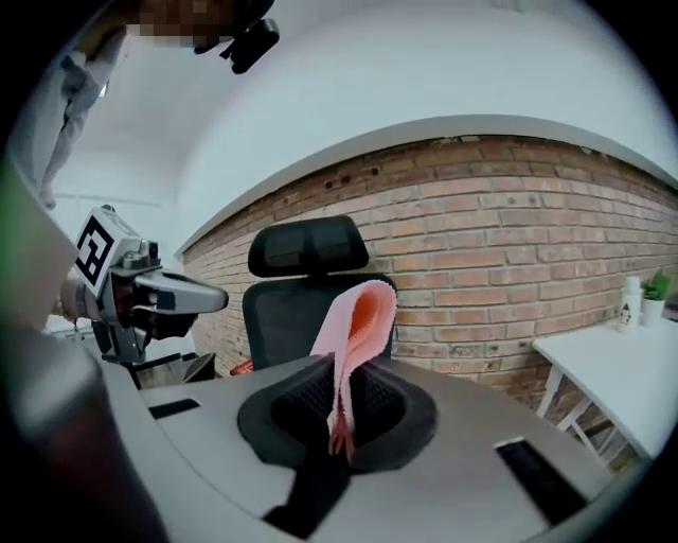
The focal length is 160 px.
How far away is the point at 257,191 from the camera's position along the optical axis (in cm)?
69.0

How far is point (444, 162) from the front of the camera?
436mm

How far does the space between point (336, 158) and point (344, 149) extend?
0.060 meters

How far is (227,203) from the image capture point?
74.5cm

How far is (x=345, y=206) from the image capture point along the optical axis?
1.977ft

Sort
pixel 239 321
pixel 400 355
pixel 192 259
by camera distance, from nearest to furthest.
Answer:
pixel 400 355
pixel 239 321
pixel 192 259

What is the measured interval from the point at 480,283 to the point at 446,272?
117 millimetres

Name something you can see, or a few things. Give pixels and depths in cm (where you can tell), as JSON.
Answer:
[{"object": "chair", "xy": [301, 286], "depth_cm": 54.9}, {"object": "cloth", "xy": [356, 329]}, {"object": "small bottle", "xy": [632, 301]}]

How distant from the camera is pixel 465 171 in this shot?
16.01 inches

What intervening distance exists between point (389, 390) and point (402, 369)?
0.014m

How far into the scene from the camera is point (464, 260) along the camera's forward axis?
0.429m

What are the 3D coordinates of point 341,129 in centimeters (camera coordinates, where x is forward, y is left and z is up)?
(43.3, -0.1, 47.5)

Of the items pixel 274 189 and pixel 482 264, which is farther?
pixel 274 189

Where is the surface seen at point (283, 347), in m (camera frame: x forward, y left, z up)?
(0.493, 0.195, -0.253)

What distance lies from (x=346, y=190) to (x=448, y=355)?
715 mm

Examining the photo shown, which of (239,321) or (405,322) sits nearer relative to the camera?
(405,322)

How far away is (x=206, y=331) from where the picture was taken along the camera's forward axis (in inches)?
51.45

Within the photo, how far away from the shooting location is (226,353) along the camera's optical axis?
1113 mm
